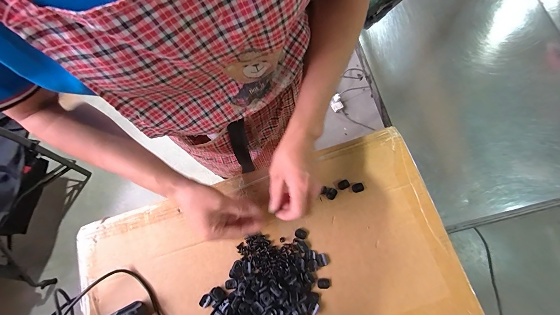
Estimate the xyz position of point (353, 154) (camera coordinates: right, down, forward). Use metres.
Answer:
(0.132, -0.006, 0.451)

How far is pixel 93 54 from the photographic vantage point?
19.3 centimetres

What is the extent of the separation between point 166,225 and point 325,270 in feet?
0.915

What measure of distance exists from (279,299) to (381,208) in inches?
8.81

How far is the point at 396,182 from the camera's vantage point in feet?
1.449

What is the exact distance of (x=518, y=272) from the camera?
3.902 ft

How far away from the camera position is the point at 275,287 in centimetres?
38.8

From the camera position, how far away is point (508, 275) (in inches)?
47.23

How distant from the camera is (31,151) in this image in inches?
40.34

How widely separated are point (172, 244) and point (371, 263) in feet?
1.093

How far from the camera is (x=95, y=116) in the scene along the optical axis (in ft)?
1.158

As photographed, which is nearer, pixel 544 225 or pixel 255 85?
pixel 255 85

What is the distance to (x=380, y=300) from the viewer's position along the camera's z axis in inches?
15.72

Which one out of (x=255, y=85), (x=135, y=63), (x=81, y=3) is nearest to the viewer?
(x=81, y=3)

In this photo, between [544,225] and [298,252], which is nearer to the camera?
[298,252]

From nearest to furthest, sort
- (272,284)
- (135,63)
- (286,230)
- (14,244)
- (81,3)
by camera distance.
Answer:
(81,3) → (135,63) → (272,284) → (286,230) → (14,244)

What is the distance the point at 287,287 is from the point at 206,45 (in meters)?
0.359

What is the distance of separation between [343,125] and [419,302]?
1077mm

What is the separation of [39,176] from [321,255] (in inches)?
54.29

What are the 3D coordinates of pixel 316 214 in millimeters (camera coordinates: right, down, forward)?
(63, 98, 436)

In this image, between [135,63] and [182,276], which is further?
[182,276]

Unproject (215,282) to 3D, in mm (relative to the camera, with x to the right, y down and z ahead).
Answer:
(-106, 204, 411)

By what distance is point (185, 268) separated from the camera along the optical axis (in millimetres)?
416
